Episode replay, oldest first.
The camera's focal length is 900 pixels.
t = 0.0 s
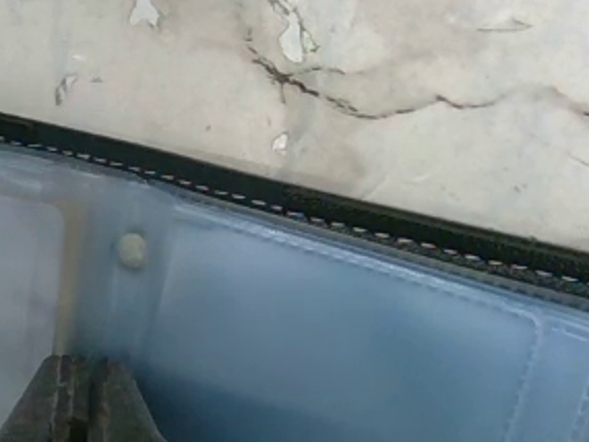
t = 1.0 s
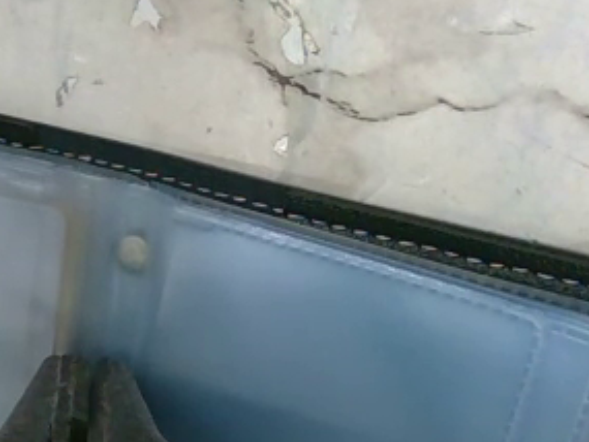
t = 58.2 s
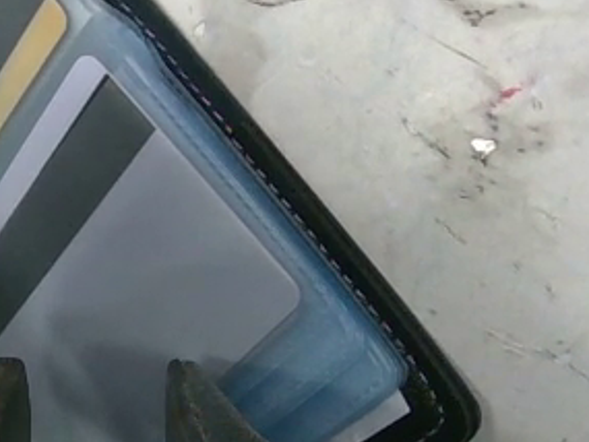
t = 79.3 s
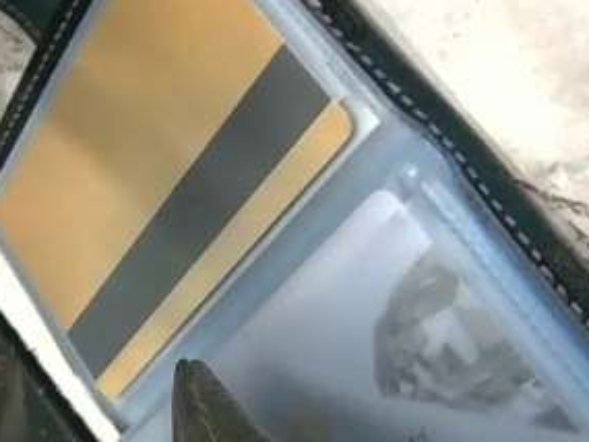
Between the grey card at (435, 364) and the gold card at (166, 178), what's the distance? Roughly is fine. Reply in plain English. Straight-line distance, the grey card at (435, 364) to the gold card at (166, 178): 6 cm.
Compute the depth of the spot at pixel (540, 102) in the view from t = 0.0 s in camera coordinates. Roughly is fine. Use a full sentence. Along the camera's viewing axis, the spot at pixel (540, 102) in the view from t = 0.0 s is 12 cm out.
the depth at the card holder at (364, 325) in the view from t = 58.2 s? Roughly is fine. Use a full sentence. The estimated depth of the card holder at (364, 325) in the view from t = 58.2 s from the camera is 14 cm.
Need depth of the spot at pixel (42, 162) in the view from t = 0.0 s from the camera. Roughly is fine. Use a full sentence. The spot at pixel (42, 162) in the view from t = 0.0 s sits 14 cm from the camera.
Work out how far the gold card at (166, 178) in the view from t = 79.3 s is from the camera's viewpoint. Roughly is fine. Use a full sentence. The estimated depth of the gold card at (166, 178) in the view from t = 79.3 s from the camera is 17 cm.
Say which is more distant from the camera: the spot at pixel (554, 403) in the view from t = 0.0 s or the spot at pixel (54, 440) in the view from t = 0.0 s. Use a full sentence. Ranking the spot at pixel (554, 403) in the view from t = 0.0 s and the spot at pixel (54, 440) in the view from t = 0.0 s by depth, the farther comes out as the spot at pixel (554, 403) in the view from t = 0.0 s.
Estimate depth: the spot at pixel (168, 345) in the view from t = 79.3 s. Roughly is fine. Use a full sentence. The photo places the spot at pixel (168, 345) in the view from t = 79.3 s at a depth of 17 cm.
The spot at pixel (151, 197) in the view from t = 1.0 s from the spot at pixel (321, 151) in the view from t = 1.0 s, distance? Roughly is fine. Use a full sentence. The direct distance between the spot at pixel (151, 197) in the view from t = 1.0 s and the spot at pixel (321, 151) in the view from t = 1.0 s works out to 3 cm.
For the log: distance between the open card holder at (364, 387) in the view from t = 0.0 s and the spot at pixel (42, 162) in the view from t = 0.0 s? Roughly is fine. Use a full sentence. The direct distance between the open card holder at (364, 387) in the view from t = 0.0 s and the spot at pixel (42, 162) in the view from t = 0.0 s works out to 6 cm.
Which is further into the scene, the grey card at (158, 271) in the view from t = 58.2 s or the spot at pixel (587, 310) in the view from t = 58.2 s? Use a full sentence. Out of the grey card at (158, 271) in the view from t = 58.2 s and the spot at pixel (587, 310) in the view from t = 58.2 s, the one further from the camera is the grey card at (158, 271) in the view from t = 58.2 s.
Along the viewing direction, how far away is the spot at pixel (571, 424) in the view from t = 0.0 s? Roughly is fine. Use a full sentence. The spot at pixel (571, 424) in the view from t = 0.0 s appears at a camera distance of 12 cm.
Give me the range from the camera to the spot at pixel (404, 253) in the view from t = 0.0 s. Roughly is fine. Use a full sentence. The spot at pixel (404, 253) in the view from t = 0.0 s has a depth from the camera of 13 cm.
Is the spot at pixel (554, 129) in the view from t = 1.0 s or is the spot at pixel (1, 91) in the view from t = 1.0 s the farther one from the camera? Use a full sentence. Of the spot at pixel (554, 129) in the view from t = 1.0 s and the spot at pixel (1, 91) in the view from t = 1.0 s, the one sitting further away is the spot at pixel (1, 91) in the view from t = 1.0 s.
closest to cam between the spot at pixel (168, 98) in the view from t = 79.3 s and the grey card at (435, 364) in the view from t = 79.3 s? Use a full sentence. Out of the spot at pixel (168, 98) in the view from t = 79.3 s and the grey card at (435, 364) in the view from t = 79.3 s, closest to the camera is the grey card at (435, 364) in the view from t = 79.3 s.
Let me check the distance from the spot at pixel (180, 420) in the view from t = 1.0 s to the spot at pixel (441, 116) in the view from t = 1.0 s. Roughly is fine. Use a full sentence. Taking depth into account, the spot at pixel (180, 420) in the view from t = 1.0 s and the spot at pixel (441, 116) in the view from t = 1.0 s are 6 cm apart.
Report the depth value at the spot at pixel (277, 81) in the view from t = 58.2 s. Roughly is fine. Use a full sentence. The z-distance from the camera to the spot at pixel (277, 81) in the view from t = 58.2 s is 14 cm.
